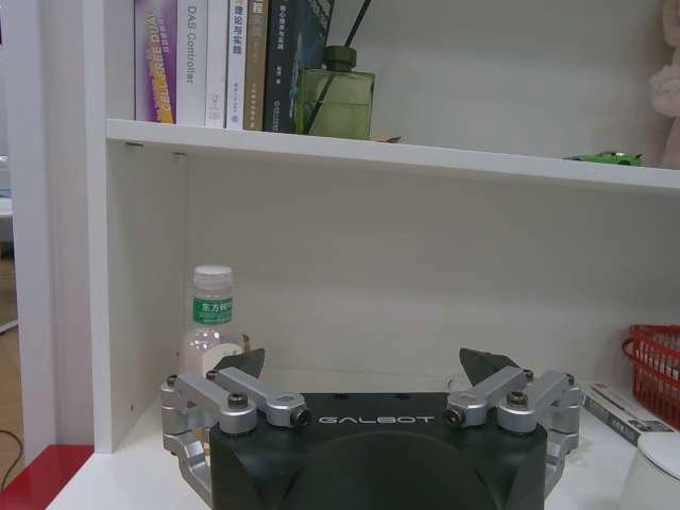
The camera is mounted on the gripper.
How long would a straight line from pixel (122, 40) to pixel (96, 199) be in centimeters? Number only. 15.7
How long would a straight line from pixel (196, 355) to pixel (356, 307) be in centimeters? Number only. 30.0
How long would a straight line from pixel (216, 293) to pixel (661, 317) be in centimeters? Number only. 72.9
